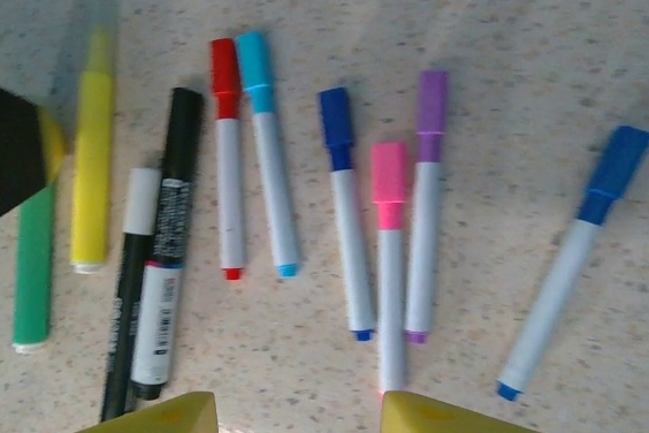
**Swiping the purple cap @ (430, 103) away from the gripper: left or right, from the camera's view?
A: right B: left**
A: right

**Would nudging the white cap @ (142, 199) a little to the right in the camera's view make the gap between the white cap @ (142, 199) and the gripper smaller or larger?
A: smaller B: larger**
A: smaller

**Wedging a spacer between the purple cap @ (430, 103) and the red cap @ (223, 62), should it be placed just left or right of the red cap @ (223, 62) in the image?
A: right B: left**
A: right

**Were the wrist camera rolled upside down about its lens axis, would the white cap @ (142, 199) show up to the left or right of the pink cap @ (388, 173)?
A: right B: left**
A: right

